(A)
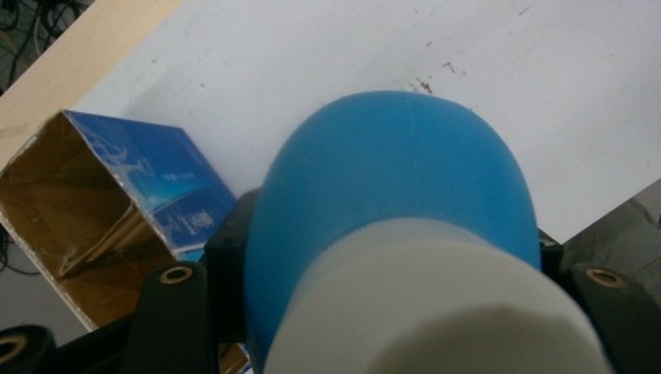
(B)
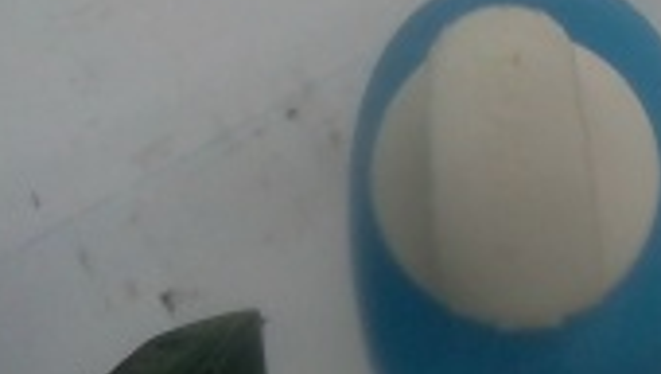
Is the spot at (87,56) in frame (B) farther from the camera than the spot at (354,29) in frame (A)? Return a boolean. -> false
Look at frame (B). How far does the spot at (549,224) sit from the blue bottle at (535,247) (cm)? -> 0.3 centimetres
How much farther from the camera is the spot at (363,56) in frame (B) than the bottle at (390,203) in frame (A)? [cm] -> 21.8 centimetres
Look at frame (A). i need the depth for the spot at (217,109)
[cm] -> 41.3 centimetres
